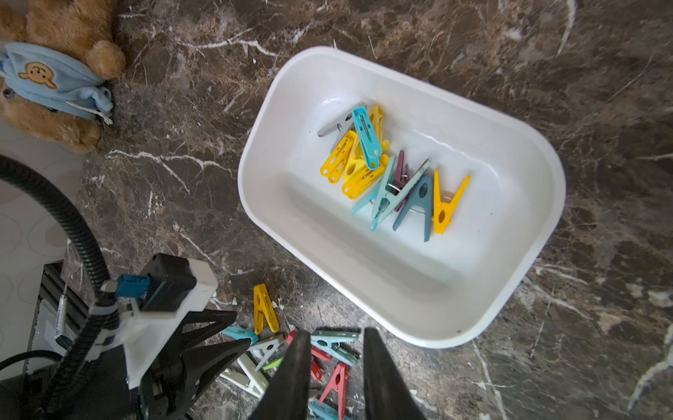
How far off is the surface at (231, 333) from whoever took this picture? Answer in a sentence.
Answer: In this image, the depth of the surface at (231, 333) is roughly 0.307 meters.
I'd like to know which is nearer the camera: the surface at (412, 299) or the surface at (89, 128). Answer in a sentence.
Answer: Between the surface at (412, 299) and the surface at (89, 128), the one more in the foreground is the surface at (412, 299).
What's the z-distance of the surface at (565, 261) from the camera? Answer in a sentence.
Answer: From where the picture was taken, the surface at (565, 261) is about 0.193 meters away.
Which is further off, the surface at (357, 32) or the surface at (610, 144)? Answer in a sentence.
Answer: Between the surface at (357, 32) and the surface at (610, 144), the greater distance from the camera belongs to the surface at (357, 32).
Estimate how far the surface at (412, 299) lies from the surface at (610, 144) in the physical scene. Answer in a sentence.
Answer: A string stretched from the surface at (610, 144) to the surface at (412, 299) would measure 0.196 meters.
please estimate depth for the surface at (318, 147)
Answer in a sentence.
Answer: The estimated depth of the surface at (318, 147) from the camera is 0.274 meters.
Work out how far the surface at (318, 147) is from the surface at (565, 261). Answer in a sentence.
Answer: Taking depth into account, the surface at (318, 147) and the surface at (565, 261) are 0.248 meters apart.
